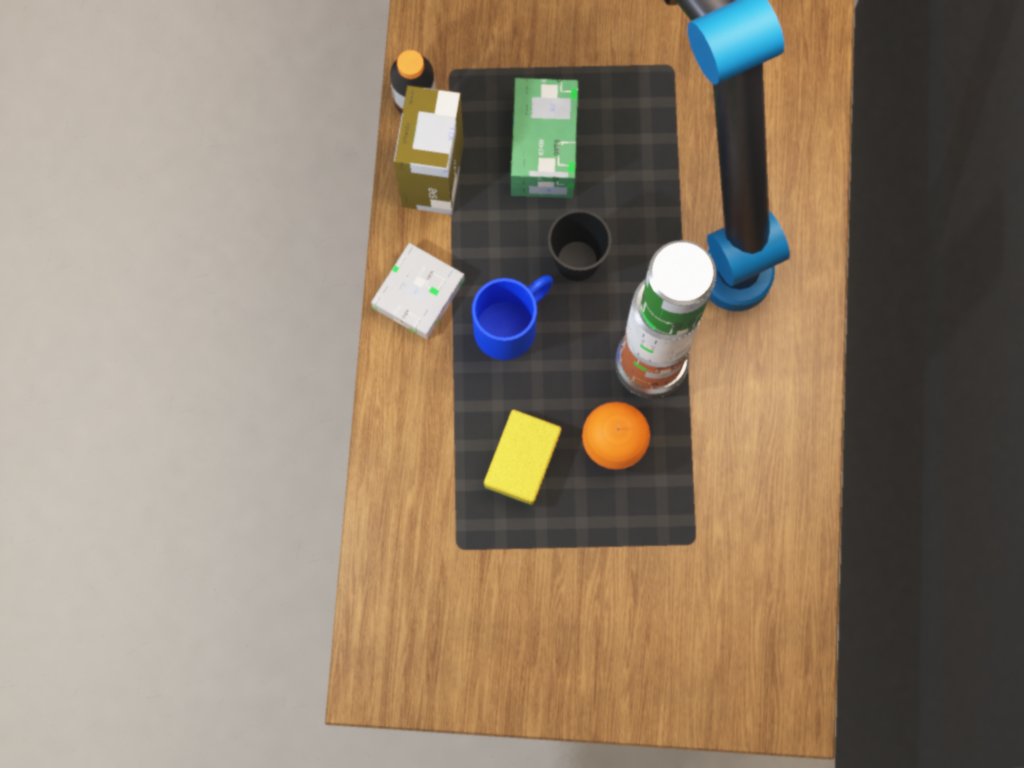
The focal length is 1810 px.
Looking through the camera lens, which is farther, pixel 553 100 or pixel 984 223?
pixel 553 100

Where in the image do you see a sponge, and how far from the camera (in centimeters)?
[522,457], 207.9 centimeters

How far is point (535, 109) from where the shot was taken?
83.98 inches

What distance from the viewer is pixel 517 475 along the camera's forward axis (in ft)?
6.804

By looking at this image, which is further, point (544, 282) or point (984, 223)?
point (544, 282)

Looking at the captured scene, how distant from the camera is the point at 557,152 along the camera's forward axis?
212.1 centimetres

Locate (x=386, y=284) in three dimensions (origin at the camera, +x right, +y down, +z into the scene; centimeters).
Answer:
(-14.7, -11.7, 213.0)

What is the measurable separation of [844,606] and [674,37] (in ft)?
2.986

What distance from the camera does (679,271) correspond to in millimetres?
1768

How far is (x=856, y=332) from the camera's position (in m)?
2.707

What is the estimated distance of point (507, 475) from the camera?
2074mm

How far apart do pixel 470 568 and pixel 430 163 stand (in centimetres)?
46.3

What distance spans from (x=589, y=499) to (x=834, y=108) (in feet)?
1.870

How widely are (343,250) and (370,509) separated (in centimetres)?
82.0

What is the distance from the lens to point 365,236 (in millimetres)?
2834

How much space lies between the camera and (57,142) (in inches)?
112.98

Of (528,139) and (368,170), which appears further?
(368,170)

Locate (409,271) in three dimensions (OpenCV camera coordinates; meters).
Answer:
(-0.121, -0.132, 2.134)
